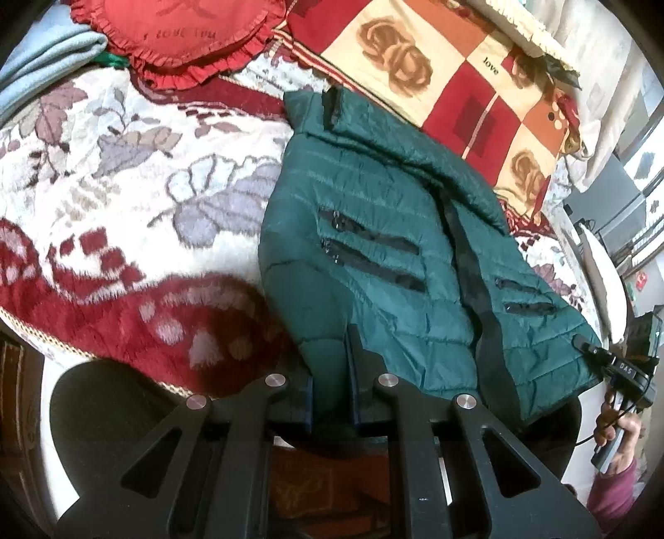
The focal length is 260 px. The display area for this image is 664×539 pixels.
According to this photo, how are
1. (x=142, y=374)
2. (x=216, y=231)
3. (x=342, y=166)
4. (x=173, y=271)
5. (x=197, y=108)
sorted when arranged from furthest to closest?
1. (x=197, y=108)
2. (x=342, y=166)
3. (x=216, y=231)
4. (x=173, y=271)
5. (x=142, y=374)

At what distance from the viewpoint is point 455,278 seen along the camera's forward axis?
24.0 cm

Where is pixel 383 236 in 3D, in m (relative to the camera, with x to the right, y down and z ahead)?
(0.052, -0.033, 0.238)

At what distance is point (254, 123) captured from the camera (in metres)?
0.333

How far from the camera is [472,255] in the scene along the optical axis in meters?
0.291

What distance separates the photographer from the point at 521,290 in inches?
12.72

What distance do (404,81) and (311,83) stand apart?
20.7 centimetres

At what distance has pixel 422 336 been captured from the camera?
0.197 meters

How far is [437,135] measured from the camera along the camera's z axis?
1.629 ft

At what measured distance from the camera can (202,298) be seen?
0.571 feet

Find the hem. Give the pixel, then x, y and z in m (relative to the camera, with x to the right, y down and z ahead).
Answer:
(328,353), at (0.000, 0.030, 0.092)

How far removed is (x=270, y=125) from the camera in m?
0.332

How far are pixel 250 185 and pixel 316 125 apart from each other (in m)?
0.139

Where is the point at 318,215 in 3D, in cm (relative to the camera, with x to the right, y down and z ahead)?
(-0.8, -4.9, 21.8)

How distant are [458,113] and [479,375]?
588 mm

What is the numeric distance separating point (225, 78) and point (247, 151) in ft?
0.903

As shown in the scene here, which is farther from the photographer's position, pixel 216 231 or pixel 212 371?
pixel 216 231
